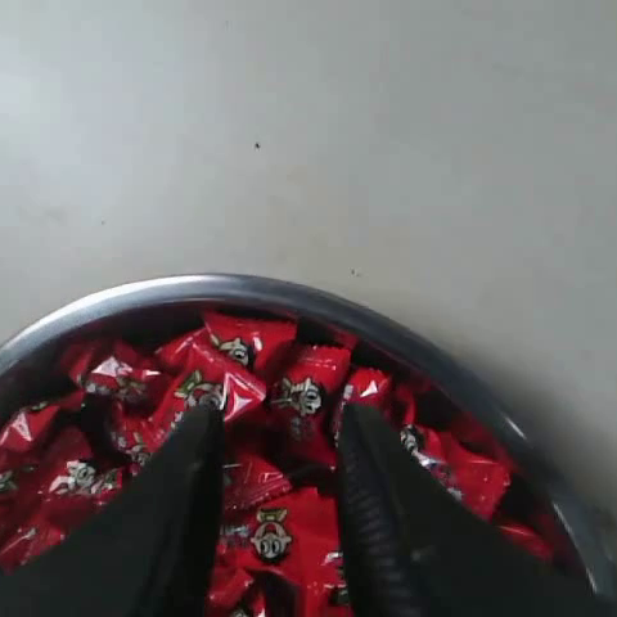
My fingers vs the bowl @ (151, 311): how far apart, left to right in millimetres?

40mm to the left

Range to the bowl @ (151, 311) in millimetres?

196mm

